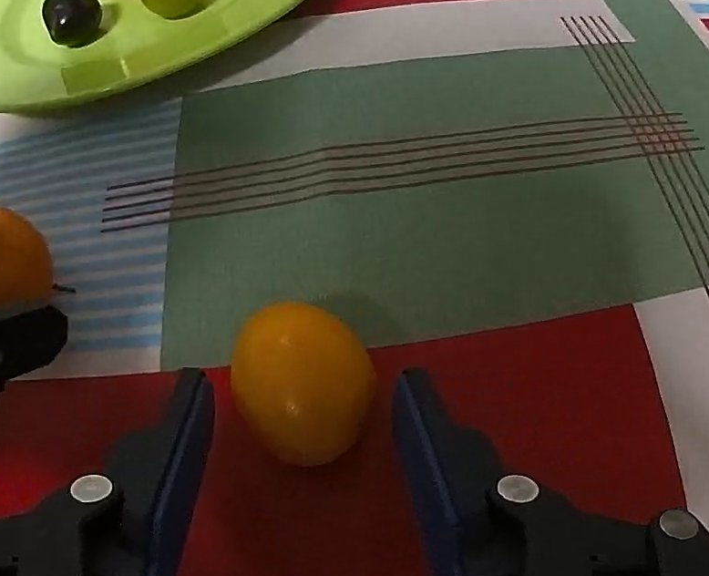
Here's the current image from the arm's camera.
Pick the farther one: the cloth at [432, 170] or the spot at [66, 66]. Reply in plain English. Of the cloth at [432, 170] and the spot at [66, 66], the one farther from the camera is the spot at [66, 66].
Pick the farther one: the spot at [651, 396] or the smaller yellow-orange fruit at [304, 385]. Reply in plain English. Of the spot at [651, 396] and the smaller yellow-orange fruit at [304, 385], the one farther from the camera is the spot at [651, 396].
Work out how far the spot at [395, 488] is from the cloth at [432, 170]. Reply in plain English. Straight-line distance, the spot at [395, 488] to the cloth at [432, 170]: 9.5 cm.
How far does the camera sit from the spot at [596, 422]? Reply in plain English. The range from the camera to the spot at [596, 422] is 13.1 cm.
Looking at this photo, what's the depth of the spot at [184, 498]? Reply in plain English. Looking through the camera, the spot at [184, 498] is about 8.5 cm away.
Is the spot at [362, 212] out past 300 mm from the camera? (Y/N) N.
